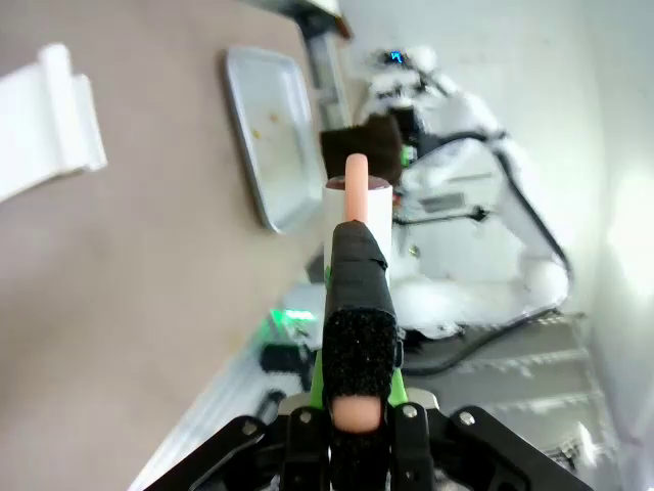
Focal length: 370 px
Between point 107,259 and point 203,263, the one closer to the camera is point 107,259.
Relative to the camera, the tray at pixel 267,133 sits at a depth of 72.1 centimetres.
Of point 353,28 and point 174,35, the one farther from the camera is point 353,28.
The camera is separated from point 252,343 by 86.9 centimetres.
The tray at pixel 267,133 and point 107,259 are 45.5 centimetres apart.
